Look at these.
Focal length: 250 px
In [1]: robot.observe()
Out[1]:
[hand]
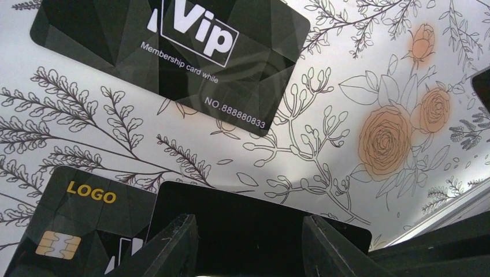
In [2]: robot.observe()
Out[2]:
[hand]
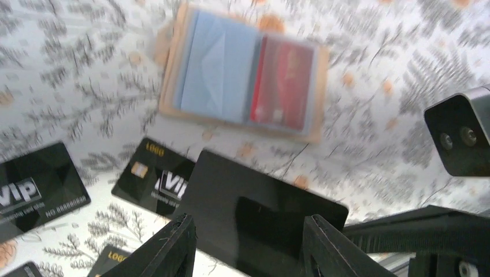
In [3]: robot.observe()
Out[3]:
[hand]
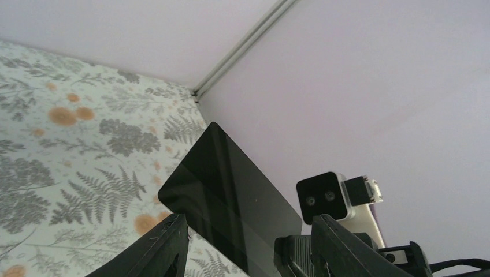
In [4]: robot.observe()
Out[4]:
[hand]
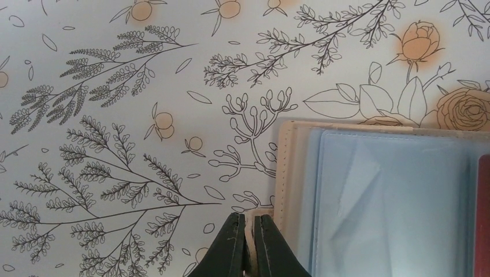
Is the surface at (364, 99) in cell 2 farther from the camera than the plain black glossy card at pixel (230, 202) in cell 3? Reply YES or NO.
YES.
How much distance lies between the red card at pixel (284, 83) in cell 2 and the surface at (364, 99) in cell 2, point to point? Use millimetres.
Around 108 millimetres.
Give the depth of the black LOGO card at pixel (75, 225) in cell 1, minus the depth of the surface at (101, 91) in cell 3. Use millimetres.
-444 millimetres.
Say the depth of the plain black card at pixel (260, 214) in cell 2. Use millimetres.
Around 126 millimetres.
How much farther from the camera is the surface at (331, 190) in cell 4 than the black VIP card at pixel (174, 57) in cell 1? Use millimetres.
25 millimetres.
